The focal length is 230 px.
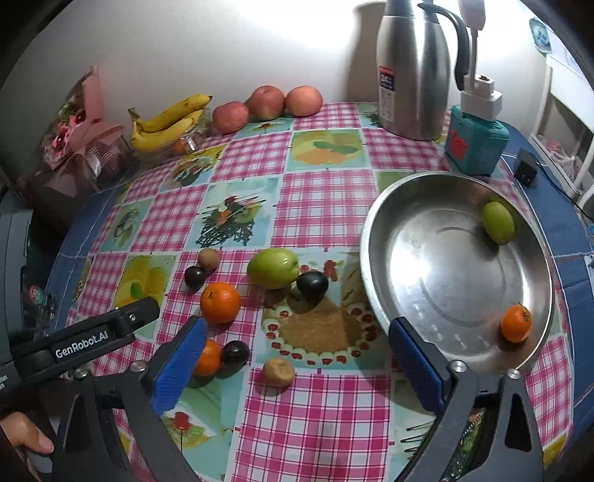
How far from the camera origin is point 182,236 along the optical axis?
283 mm

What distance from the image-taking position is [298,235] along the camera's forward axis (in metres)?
0.244

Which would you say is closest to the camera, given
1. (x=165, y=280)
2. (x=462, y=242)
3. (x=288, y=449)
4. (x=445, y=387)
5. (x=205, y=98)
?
(x=445, y=387)

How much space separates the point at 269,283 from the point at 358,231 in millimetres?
108

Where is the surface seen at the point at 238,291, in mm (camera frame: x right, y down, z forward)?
(-58, 38, 224)

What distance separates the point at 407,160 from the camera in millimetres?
276

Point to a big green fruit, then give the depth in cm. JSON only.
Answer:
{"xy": [273, 268], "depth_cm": 19.2}

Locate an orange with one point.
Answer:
(515, 323)

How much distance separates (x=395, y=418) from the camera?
0.435 ft

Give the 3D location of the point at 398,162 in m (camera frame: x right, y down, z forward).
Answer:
(0.143, -0.129, 0.276)

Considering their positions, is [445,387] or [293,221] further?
[293,221]

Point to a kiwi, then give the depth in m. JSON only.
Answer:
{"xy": [208, 257], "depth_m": 0.228}

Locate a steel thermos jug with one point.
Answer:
[411,70]

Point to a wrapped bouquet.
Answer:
(81,141)

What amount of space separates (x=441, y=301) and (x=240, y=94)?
531 millimetres

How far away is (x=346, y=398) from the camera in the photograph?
154mm

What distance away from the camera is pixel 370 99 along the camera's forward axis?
38.9 centimetres

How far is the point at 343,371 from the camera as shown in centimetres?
16.7

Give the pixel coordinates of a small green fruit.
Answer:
[498, 222]

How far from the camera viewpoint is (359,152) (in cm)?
29.7

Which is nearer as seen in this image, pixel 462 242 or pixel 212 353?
pixel 212 353

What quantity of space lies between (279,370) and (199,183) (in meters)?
0.306

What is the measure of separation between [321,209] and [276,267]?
0.102 m
